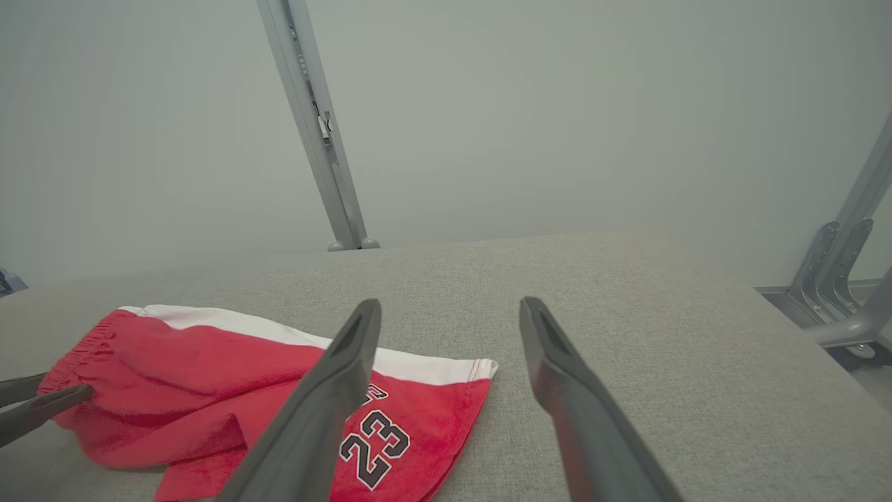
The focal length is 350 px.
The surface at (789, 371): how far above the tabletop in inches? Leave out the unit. 0.0
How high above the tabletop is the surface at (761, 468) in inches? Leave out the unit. 0.0
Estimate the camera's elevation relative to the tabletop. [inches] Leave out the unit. 7.8
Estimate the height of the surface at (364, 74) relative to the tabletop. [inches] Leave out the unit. 7.7
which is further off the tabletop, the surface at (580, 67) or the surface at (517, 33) surface at (517, 33)
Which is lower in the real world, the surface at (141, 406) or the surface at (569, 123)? surface at (141, 406)
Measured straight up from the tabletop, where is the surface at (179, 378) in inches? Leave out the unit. 1.8
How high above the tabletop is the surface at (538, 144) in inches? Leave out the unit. 2.3
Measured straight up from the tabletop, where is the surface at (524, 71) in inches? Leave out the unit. 7.0
